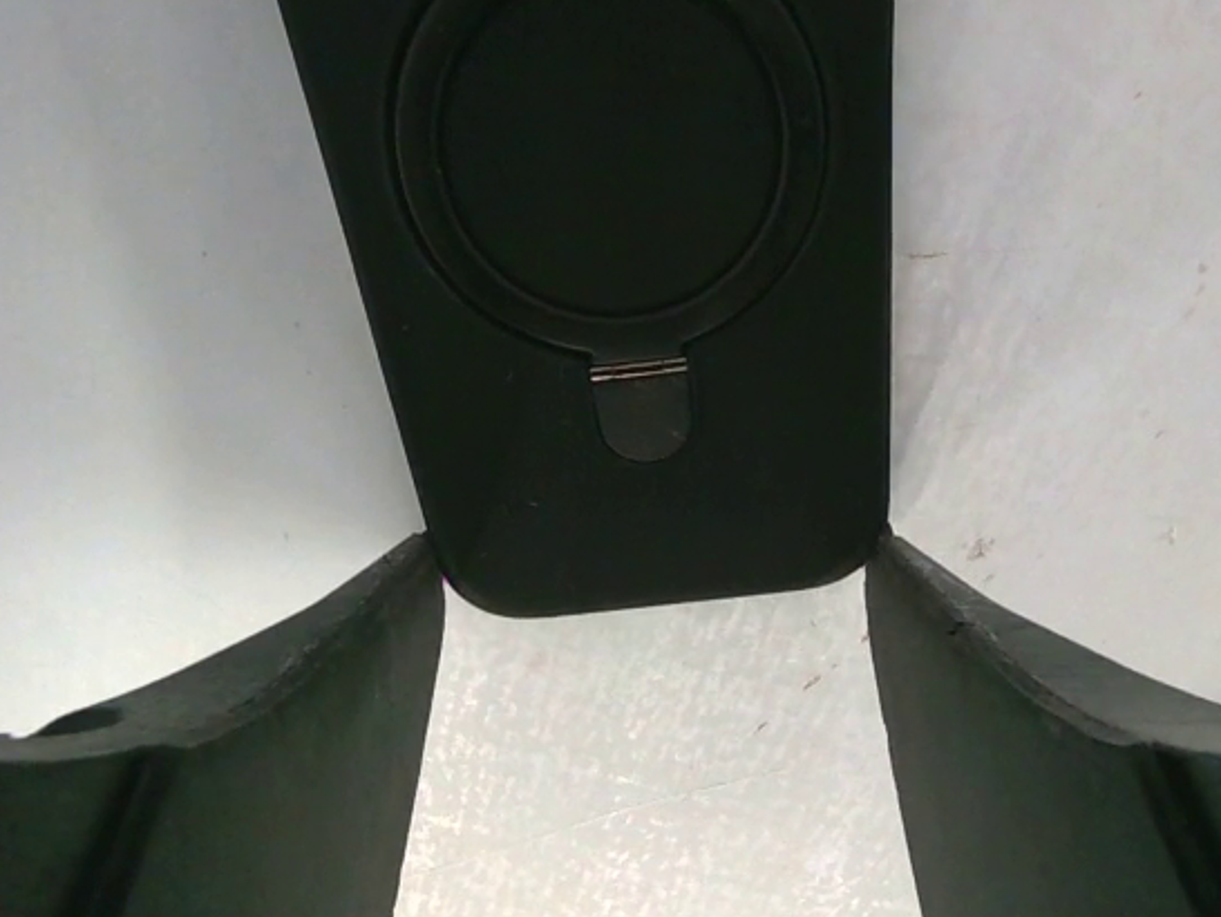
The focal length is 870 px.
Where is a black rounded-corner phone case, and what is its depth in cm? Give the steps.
Pixel: (607, 128)
Opposite edges: (354, 262), (888, 262)
Size in the image = 888 - 354 = 534 px
Physical size ≈ 7.4 cm
Depth = focal length · physical size / size in the image = 870 · 7.4 / 534 = 12.1 cm
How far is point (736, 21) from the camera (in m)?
0.11
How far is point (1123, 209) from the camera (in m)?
0.13
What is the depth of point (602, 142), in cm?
11.2
